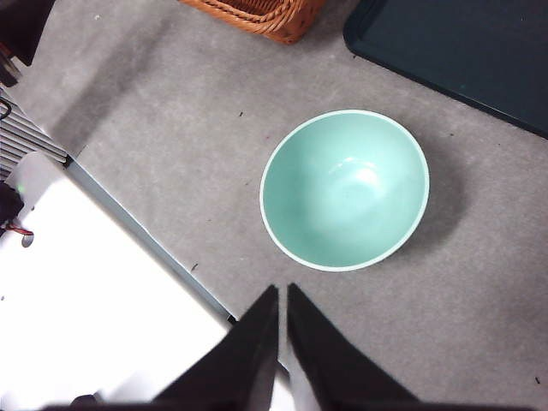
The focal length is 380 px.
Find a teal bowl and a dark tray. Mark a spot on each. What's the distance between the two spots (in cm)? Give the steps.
Teal bowl: pixel (344, 191), depth ~ 31.8 cm
Dark tray: pixel (462, 51), depth ~ 32.0 cm
Gap across the image ~ 15.1 cm
Depth gap = 32.0 - 31.8 = 0.2 cm
Straight-line distance = sqrt(gap across the image**2 + depth gap**2) = sqrt(15.1**2 + 0.2**2) = 15.1 cm
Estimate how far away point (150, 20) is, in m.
0.48
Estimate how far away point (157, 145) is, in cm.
41.9
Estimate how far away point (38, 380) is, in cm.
38.4
